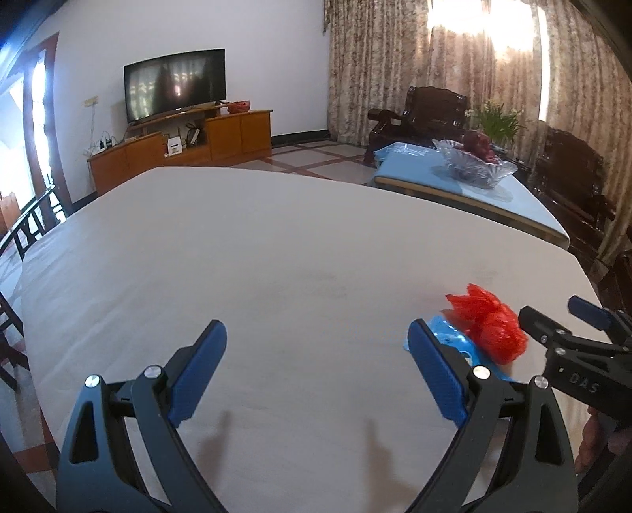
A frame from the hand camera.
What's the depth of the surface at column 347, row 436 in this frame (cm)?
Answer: 12.8 cm
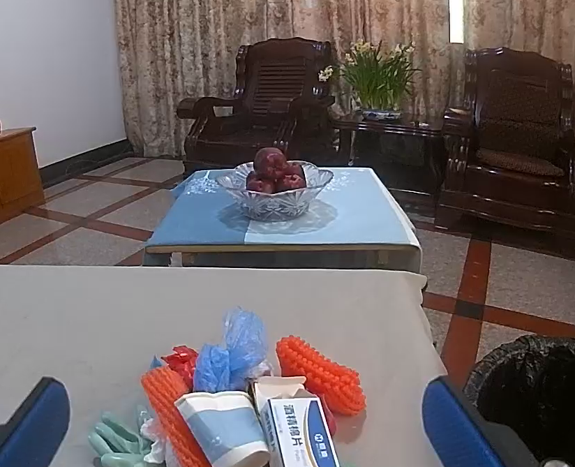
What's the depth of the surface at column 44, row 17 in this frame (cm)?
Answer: 291.0 cm
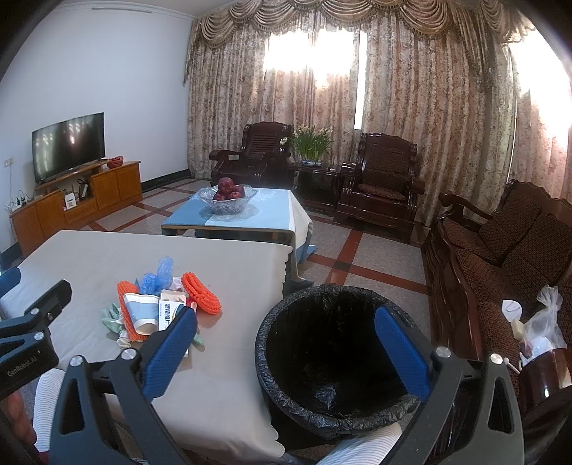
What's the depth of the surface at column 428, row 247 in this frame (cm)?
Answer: 158.5 cm
